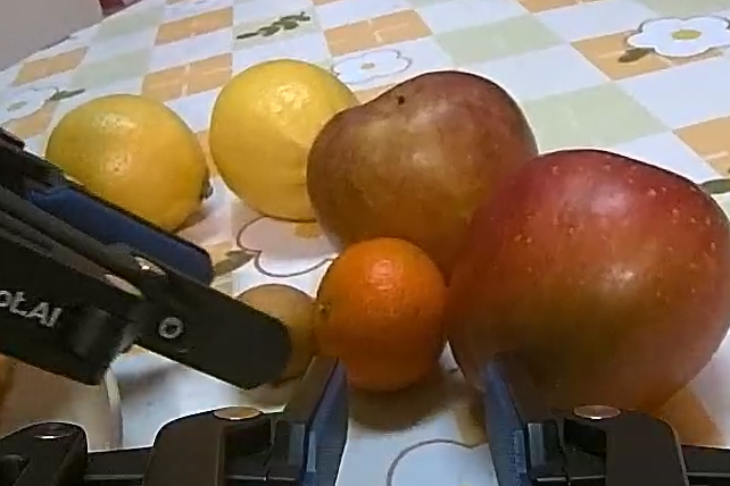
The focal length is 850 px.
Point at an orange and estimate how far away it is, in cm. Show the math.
Pixel: (380, 302)
Edge pixels: (381, 239), (381, 391)
Size in the image = 391 - 239 = 152 px
Actual size ≈ 3.7 cm
Depth = focal length × actual size / size in the image = 850 × 3.7 / 152 = 20.7 cm
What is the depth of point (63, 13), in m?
1.196
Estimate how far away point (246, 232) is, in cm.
30.2
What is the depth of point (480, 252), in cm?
18.2
